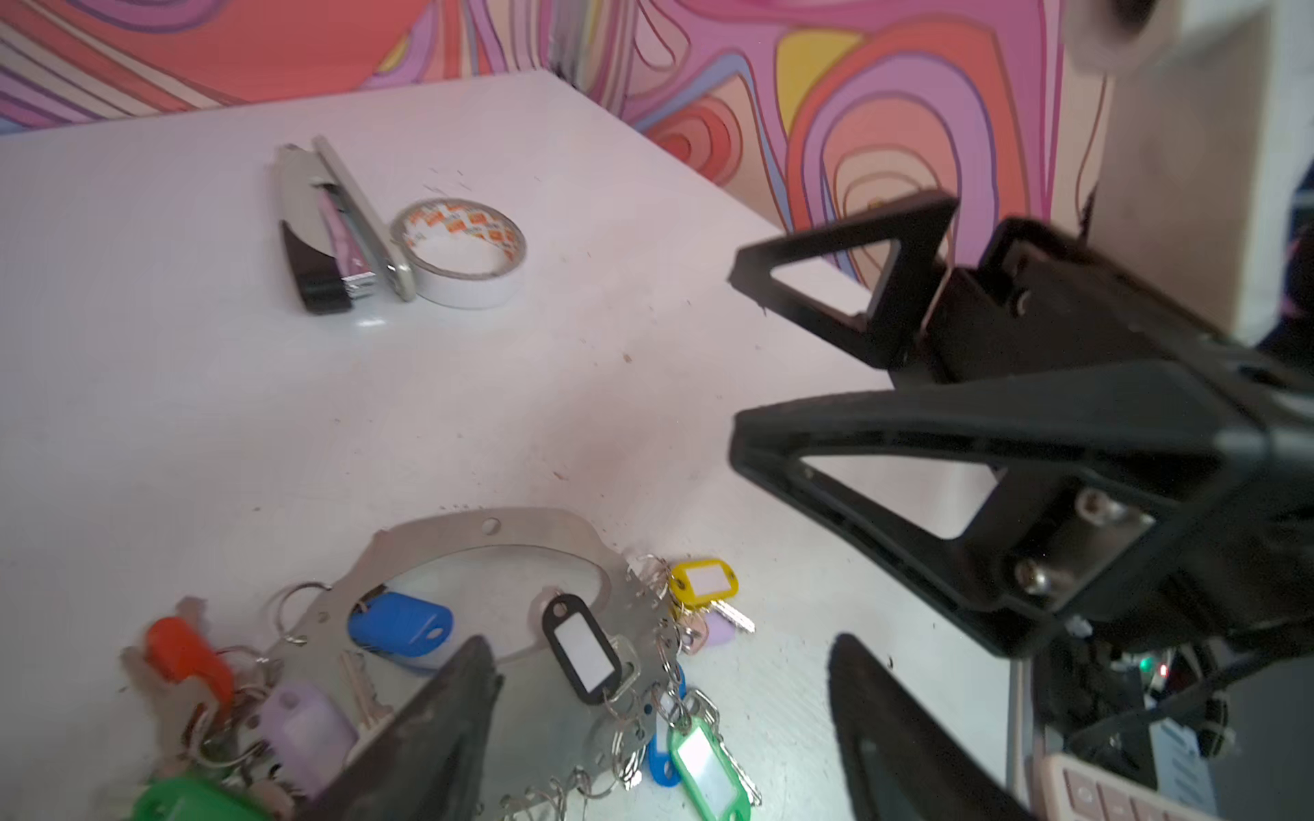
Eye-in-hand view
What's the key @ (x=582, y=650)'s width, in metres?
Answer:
Something like 0.023 metres.
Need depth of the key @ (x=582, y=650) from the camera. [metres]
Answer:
The camera is 0.216 metres from the key @ (x=582, y=650).
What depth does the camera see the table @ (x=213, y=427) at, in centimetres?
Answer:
23.2 centimetres, roughly.
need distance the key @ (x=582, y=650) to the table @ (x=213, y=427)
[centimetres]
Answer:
roughly 21.4 centimetres
